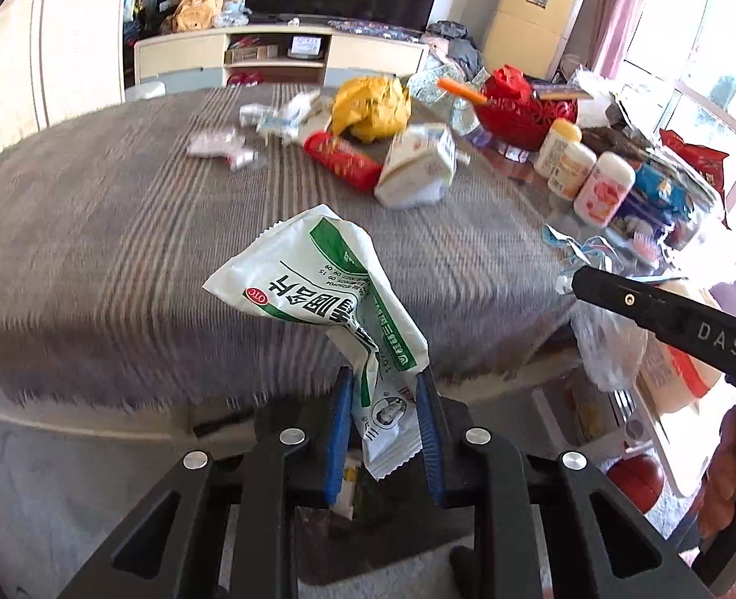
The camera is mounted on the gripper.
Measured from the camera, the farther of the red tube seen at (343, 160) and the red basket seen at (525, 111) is the red basket.
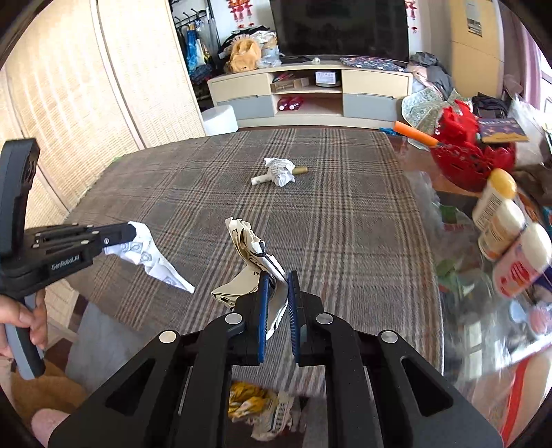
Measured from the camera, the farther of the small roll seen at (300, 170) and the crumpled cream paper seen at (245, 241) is the small roll.
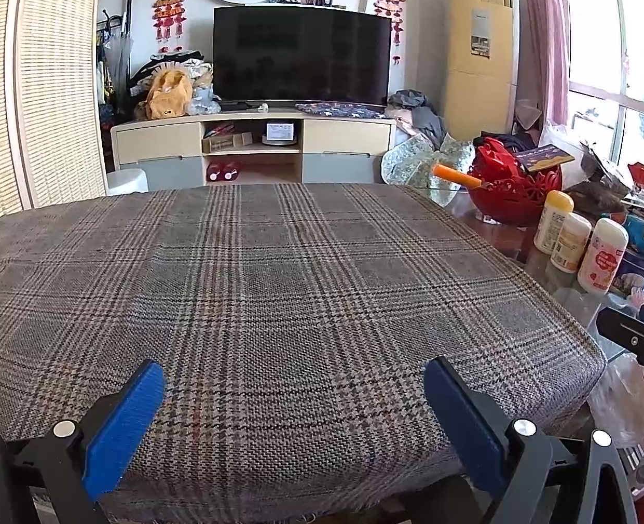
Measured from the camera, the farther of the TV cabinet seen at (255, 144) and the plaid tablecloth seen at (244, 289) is the TV cabinet.
